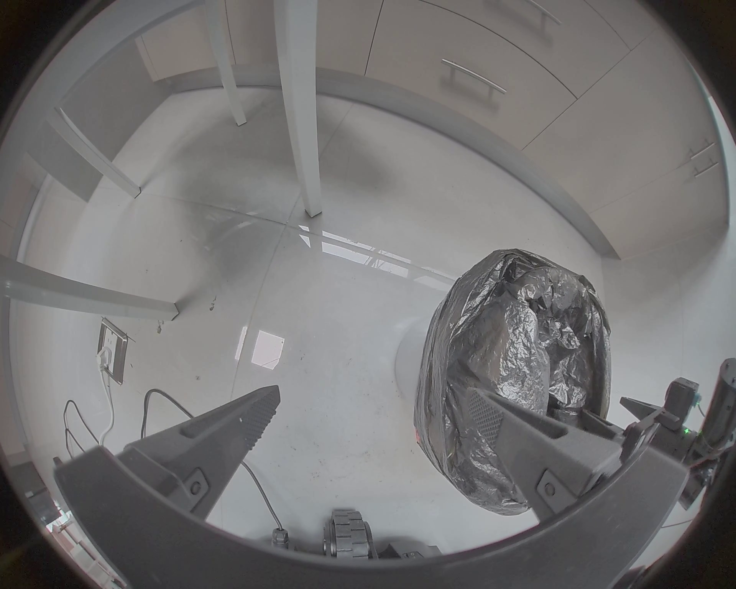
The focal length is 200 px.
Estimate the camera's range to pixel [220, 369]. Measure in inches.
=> 11.1 in
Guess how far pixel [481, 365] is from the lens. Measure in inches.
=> 4.2 in
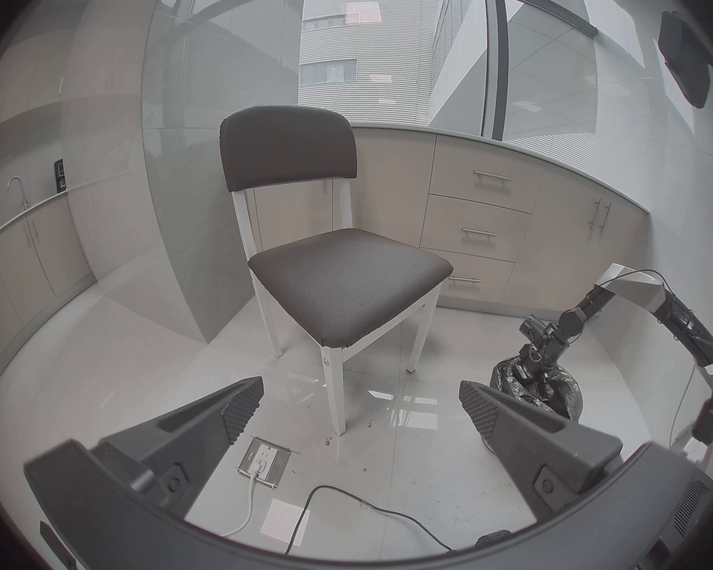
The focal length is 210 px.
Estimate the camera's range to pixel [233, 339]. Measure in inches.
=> 31.3 in
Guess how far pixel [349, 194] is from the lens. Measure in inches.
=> 26.0 in
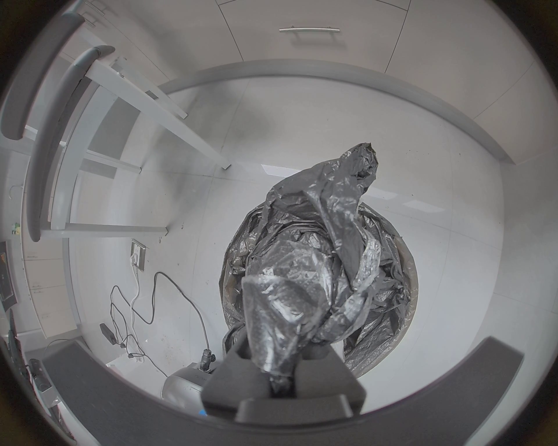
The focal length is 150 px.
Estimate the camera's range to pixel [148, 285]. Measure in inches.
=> 19.0 in
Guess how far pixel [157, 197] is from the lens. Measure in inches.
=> 19.4 in
